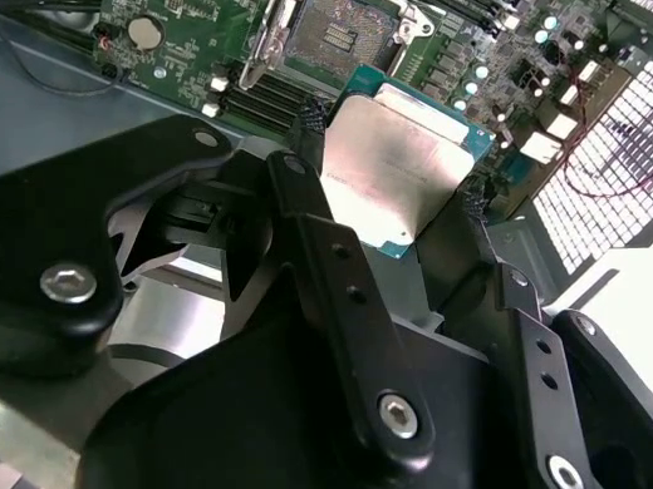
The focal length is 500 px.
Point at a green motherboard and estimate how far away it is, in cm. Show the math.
Pixel: (244, 13)
Opposite edges: (101, 22), (604, 22)
Size in pixels = 604 − 101 = 503 px
Physical size ≈ 31.6 cm
Distance = focal length × physical size / size in pixels = 500 × 31.6 / 503 = 31.4 cm
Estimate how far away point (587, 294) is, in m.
0.261
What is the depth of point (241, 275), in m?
0.105
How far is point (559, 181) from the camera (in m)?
0.323
